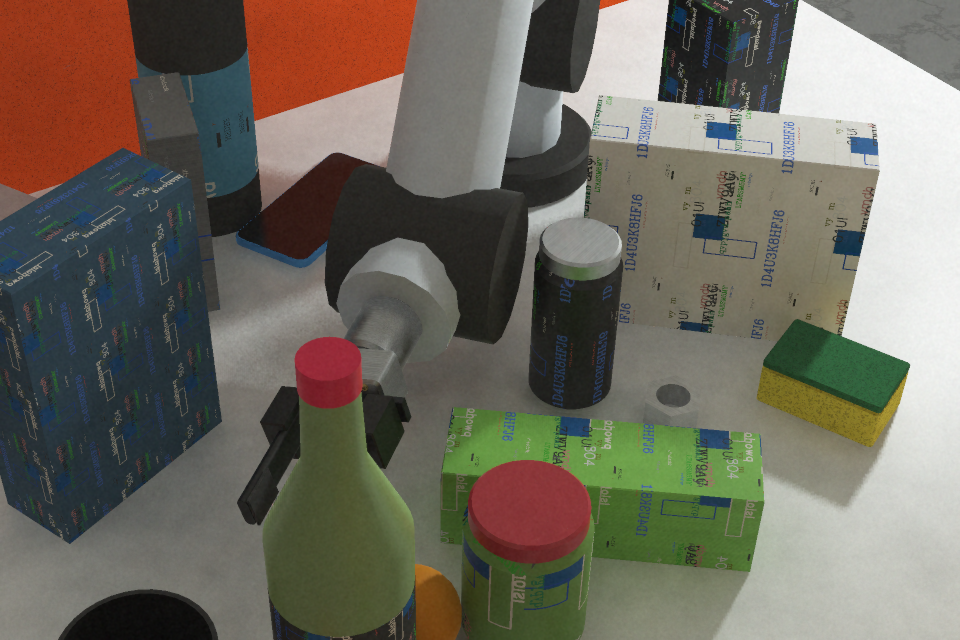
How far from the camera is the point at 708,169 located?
105.6 centimetres

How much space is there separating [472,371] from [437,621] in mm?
277

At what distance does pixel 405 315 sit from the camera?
98.0 cm

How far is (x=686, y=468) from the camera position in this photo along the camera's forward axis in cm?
94.4

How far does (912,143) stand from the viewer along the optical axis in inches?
53.76

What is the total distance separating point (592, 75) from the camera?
57.03 inches

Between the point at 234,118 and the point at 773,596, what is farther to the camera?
the point at 234,118

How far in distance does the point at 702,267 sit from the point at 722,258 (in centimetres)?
1.7

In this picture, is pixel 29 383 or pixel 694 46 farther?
pixel 694 46

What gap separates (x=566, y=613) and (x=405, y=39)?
866mm

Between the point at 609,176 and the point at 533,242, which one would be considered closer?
the point at 609,176

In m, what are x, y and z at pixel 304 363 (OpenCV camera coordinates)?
(-0.079, 0.020, 0.663)

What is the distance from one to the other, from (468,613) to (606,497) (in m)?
0.116

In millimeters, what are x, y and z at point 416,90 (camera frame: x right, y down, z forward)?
(-44, -160, 1027)

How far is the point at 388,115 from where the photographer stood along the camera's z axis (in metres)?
1.385

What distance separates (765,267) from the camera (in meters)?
1.102

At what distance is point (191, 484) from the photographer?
40.02 inches
